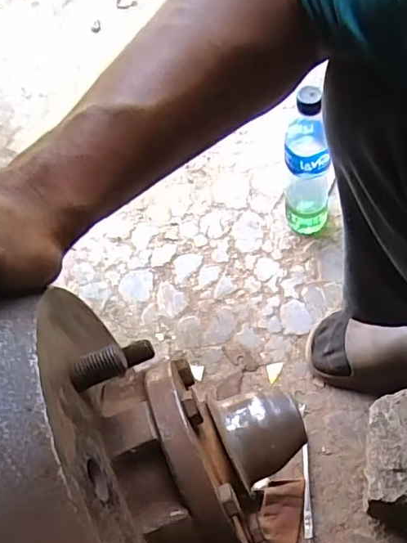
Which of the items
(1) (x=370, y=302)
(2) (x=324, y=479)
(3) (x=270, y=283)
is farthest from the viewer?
(3) (x=270, y=283)

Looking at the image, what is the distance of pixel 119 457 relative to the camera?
234mm

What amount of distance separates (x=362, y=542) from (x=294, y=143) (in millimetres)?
525

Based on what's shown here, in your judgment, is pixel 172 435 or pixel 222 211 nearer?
pixel 172 435

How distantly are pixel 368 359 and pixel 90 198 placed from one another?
1.625 feet

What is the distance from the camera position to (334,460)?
64.3cm

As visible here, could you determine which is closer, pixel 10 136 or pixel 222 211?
pixel 222 211

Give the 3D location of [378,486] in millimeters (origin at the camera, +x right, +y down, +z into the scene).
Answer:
(202, 249, 542)

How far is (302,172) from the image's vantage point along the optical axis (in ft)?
2.345

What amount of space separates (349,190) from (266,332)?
0.373 metres

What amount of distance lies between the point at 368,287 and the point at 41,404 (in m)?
0.390

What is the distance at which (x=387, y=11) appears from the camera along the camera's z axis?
0.281 meters

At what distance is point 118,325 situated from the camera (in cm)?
80.8

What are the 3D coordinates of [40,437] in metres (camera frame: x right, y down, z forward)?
(-0.055, 0.059, 0.184)

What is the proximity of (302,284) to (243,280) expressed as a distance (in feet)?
0.303

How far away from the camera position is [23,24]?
115.8 cm

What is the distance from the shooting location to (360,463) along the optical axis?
2.072ft

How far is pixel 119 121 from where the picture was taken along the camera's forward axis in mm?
288

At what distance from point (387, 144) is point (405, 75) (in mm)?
52

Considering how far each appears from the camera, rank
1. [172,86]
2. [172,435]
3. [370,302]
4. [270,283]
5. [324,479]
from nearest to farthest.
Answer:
[172,435] < [172,86] < [370,302] < [324,479] < [270,283]

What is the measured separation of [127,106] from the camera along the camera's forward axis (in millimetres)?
295

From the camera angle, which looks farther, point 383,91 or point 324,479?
point 324,479

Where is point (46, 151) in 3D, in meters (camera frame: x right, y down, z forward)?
(-0.070, -0.051, 0.279)
